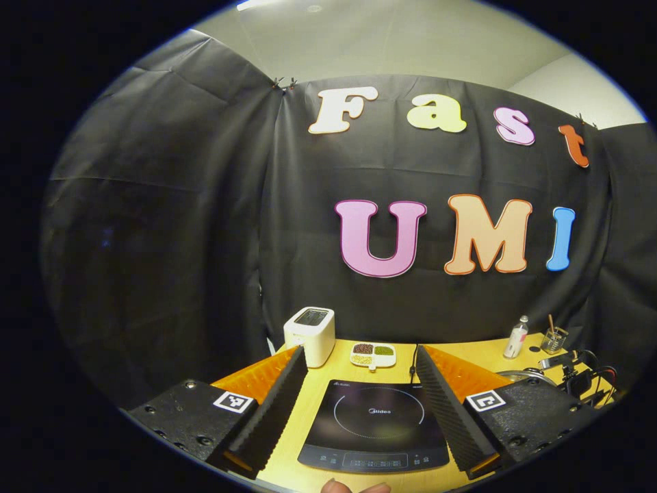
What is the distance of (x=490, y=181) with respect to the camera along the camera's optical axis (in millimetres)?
562

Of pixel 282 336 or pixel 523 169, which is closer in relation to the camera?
pixel 523 169

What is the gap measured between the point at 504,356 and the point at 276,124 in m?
1.423

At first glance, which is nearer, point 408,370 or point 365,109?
point 408,370

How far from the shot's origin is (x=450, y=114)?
58.9 centimetres

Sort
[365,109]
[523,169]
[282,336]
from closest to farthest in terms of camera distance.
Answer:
[523,169]
[365,109]
[282,336]

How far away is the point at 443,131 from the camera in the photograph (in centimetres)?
60.7

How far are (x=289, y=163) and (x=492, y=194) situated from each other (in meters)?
0.774

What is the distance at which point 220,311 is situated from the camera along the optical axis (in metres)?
0.685

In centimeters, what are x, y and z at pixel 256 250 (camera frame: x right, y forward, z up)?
(-29.8, 86.4, -2.0)

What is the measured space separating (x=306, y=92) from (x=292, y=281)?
3.238 ft

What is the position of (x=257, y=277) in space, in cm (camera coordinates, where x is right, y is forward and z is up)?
(-29.8, 87.2, -14.4)

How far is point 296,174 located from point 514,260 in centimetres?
89.4

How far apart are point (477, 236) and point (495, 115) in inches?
23.23

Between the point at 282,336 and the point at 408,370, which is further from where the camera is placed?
the point at 282,336

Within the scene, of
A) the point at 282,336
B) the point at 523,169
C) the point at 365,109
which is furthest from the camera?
the point at 282,336

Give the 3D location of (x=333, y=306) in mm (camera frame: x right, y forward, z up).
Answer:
(15, 819, -263)

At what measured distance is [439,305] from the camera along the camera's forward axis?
2.221 ft

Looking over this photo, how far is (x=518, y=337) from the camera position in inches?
17.58

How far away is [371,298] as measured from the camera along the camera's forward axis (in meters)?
0.760

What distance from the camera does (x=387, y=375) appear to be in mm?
528

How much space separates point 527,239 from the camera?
1.736 feet

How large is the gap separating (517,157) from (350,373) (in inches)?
40.19
